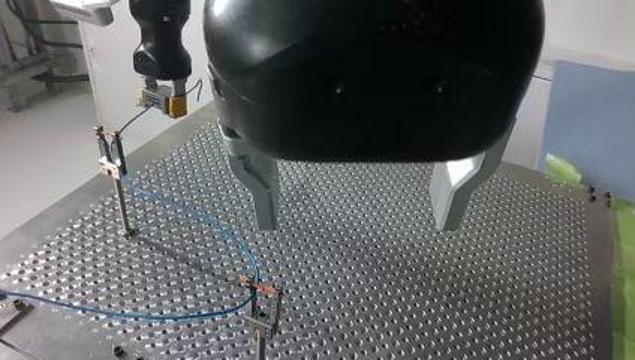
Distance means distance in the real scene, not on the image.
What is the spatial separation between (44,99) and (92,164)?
25.22 inches

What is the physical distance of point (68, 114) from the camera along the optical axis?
7.150 feet

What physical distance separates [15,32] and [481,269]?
7.667ft

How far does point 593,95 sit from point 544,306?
0.723 metres

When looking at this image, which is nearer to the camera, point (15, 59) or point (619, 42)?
point (619, 42)

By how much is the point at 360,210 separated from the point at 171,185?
1.027 feet

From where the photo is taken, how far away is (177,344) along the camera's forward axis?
523 mm

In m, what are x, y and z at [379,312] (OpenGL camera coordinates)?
(0.075, -0.159, -0.589)

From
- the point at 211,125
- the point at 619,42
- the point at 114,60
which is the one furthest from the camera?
the point at 114,60

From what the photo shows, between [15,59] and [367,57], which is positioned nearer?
[367,57]

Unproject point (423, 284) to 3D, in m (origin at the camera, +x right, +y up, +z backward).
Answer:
(0.142, -0.132, -0.637)

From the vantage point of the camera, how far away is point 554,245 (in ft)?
2.418

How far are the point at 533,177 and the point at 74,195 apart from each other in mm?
818

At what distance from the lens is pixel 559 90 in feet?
3.818

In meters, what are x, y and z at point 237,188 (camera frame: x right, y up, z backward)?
(-0.141, 0.003, -0.762)

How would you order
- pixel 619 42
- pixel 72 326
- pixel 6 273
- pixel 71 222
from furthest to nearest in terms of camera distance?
pixel 619 42 → pixel 71 222 → pixel 6 273 → pixel 72 326

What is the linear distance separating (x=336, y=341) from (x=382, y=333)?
6.0 centimetres

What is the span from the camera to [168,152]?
820 mm

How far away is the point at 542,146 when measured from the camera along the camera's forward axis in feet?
3.544

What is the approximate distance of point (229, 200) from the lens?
73.6cm

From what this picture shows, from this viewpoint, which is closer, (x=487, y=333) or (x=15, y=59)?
(x=487, y=333)

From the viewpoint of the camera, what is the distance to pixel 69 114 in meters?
2.180

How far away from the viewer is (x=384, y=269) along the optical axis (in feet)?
2.138
